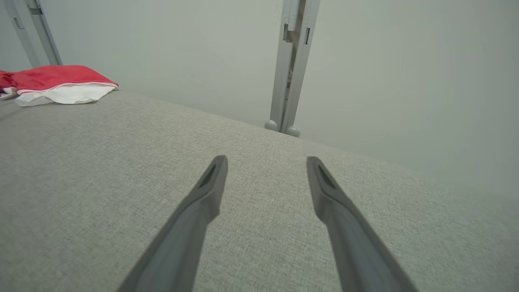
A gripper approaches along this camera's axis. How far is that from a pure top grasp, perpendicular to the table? 58 degrees
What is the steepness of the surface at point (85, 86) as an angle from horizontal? 7 degrees
